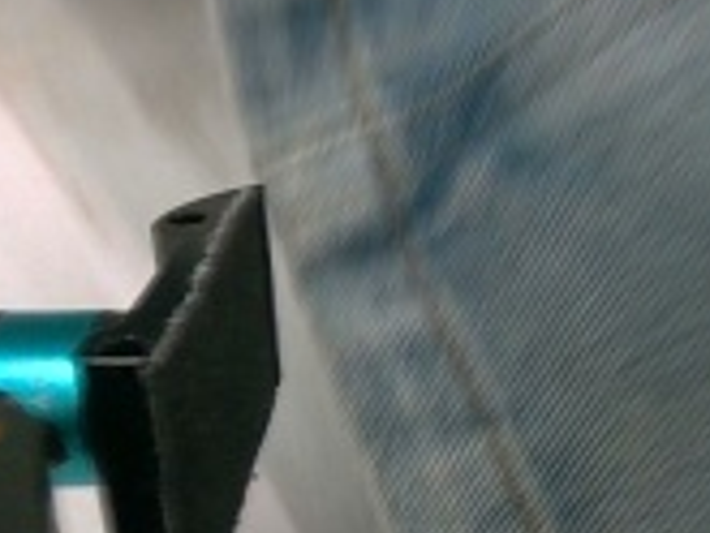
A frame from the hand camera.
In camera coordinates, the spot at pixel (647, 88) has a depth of 14 cm.
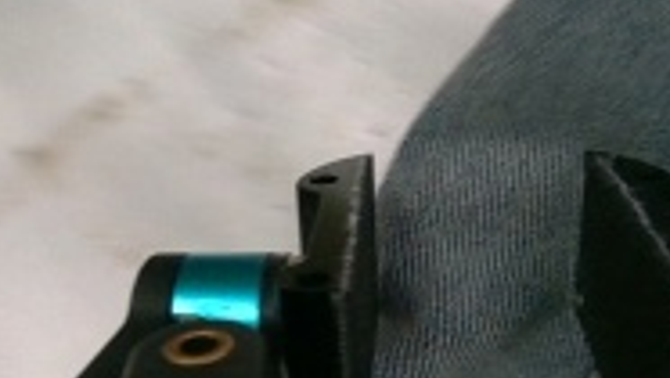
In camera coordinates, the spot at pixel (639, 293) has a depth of 9 cm.
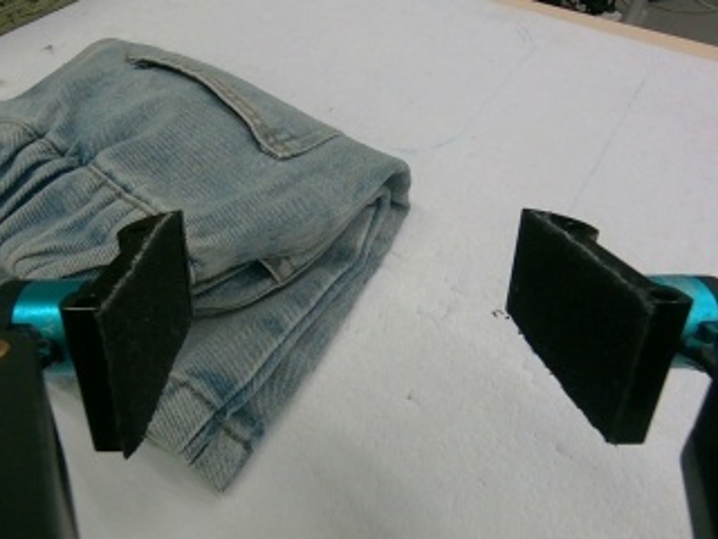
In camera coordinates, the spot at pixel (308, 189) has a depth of 19 cm.
